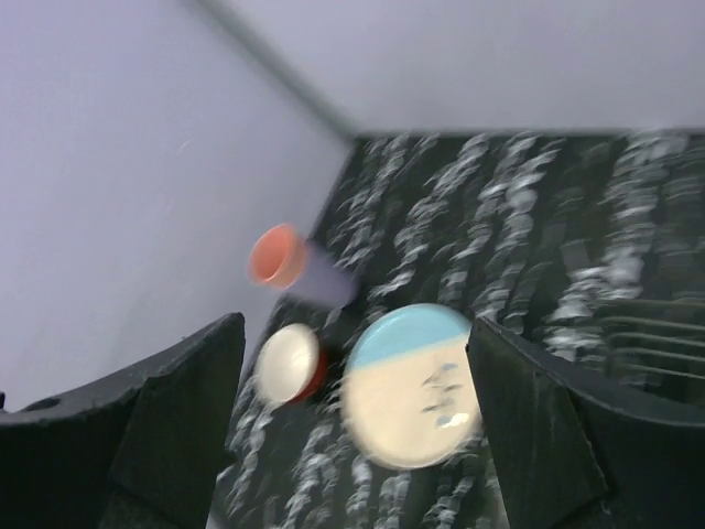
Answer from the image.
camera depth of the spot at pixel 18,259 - 544 mm
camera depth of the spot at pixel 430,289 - 611 mm
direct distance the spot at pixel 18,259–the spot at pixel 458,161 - 622 mm
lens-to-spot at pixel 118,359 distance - 653 mm
